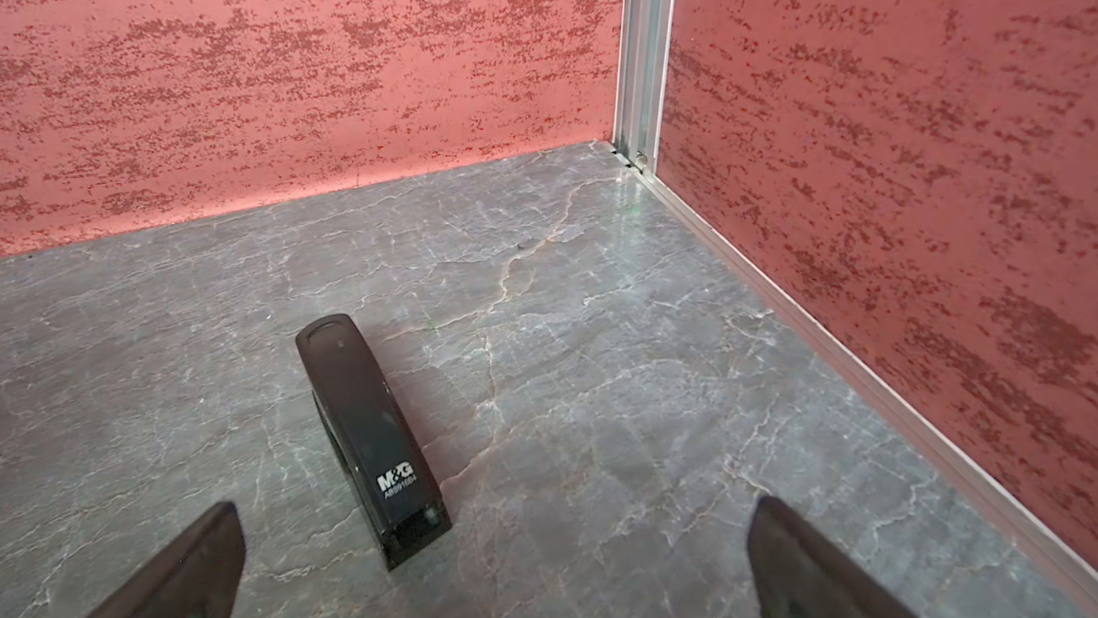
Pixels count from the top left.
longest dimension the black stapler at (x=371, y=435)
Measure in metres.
0.107
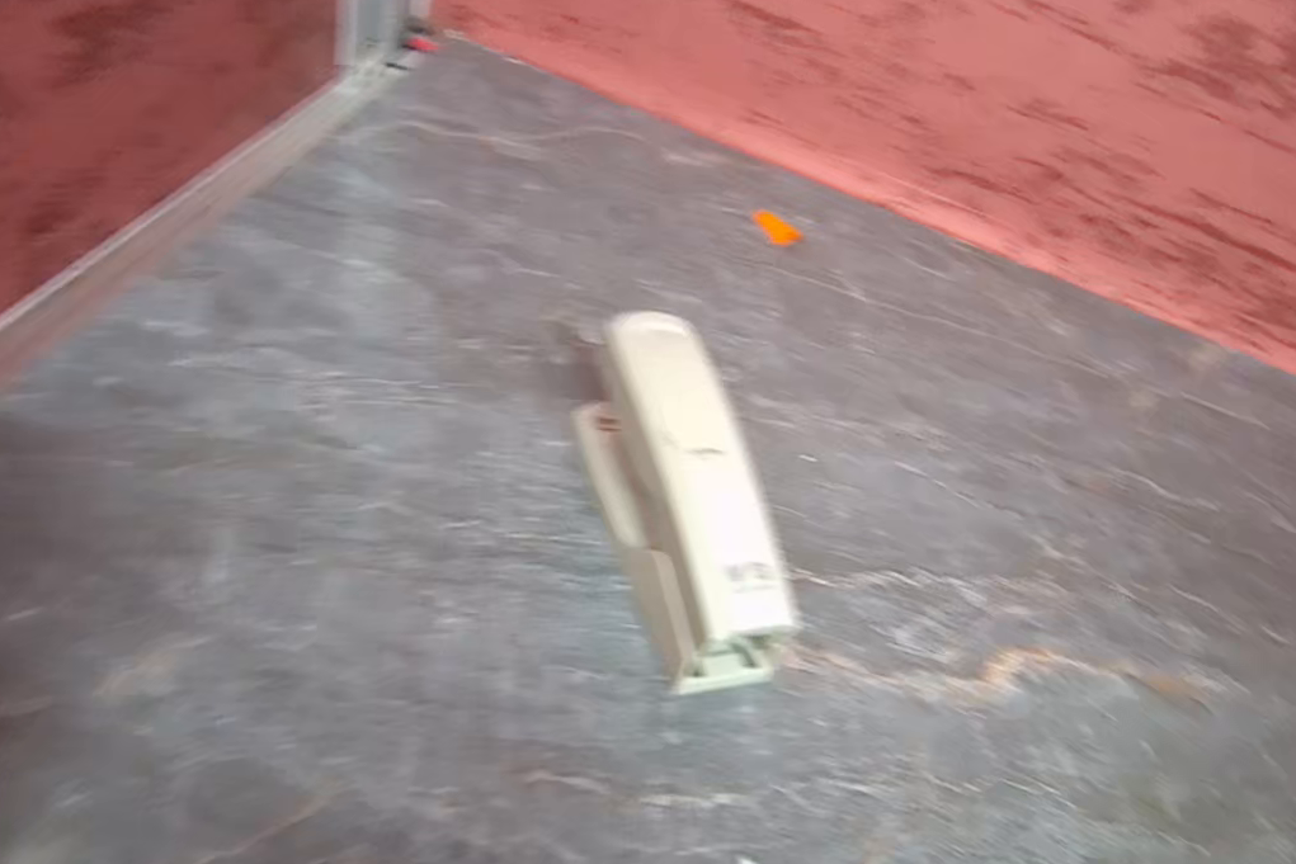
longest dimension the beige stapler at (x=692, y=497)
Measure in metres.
0.105
